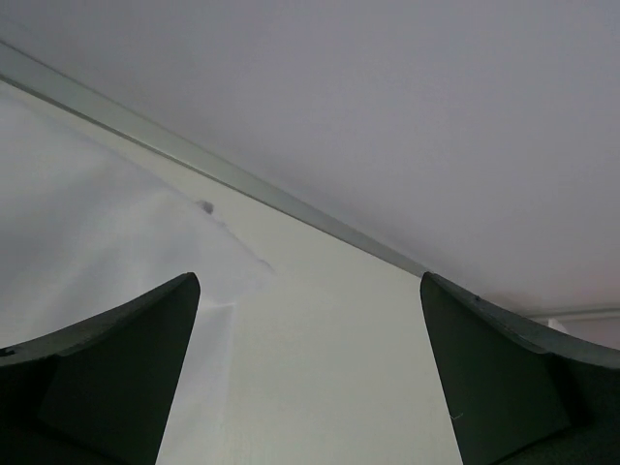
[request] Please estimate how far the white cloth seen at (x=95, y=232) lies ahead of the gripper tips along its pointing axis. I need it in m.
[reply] about 0.086 metres
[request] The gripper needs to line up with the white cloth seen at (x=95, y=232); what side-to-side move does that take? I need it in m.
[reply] left 0.140 metres
